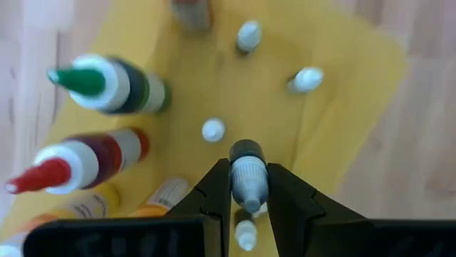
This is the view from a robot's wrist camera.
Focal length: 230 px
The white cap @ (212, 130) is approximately 18 mm in width.
